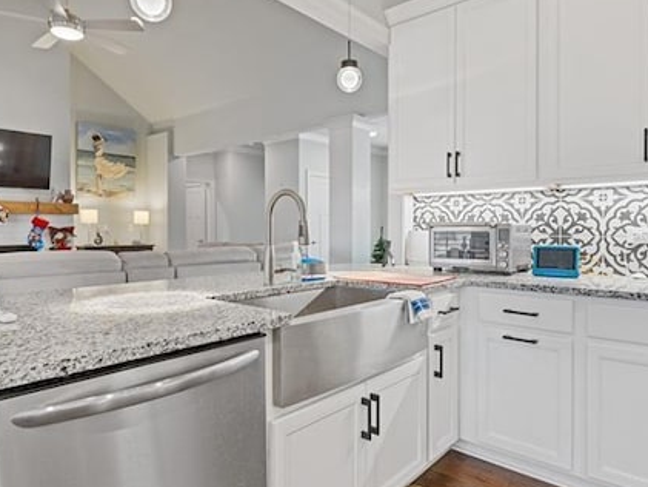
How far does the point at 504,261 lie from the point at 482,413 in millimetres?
804

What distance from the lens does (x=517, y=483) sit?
7.30 ft

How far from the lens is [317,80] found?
6013 millimetres

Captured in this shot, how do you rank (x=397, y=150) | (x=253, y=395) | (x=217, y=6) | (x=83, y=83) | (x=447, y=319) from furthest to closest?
(x=83, y=83)
(x=217, y=6)
(x=397, y=150)
(x=447, y=319)
(x=253, y=395)

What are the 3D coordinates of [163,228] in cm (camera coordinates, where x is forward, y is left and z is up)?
(870, 292, 27)

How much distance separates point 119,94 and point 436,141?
7.51 metres

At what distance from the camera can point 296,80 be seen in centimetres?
628

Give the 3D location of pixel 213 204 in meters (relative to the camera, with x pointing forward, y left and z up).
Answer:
(9.56, 2.23, 0.80)

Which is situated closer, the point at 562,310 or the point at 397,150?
the point at 562,310

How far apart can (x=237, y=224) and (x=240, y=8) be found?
4635 mm

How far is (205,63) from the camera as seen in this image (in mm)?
6861

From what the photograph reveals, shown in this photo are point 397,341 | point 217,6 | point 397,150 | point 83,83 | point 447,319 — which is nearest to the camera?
point 397,341

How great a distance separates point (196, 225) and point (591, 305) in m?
8.34

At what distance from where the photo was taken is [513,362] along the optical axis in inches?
89.7

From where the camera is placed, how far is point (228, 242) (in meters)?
9.16

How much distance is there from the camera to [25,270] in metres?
3.15

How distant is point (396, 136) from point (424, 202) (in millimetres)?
548

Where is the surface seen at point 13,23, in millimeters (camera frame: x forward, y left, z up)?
(6687, 4374, 3094)

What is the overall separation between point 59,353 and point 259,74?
6243mm

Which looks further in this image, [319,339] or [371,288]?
[371,288]

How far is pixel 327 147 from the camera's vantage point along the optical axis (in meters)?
7.39

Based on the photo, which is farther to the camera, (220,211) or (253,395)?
(220,211)

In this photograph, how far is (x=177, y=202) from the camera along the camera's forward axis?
871 centimetres
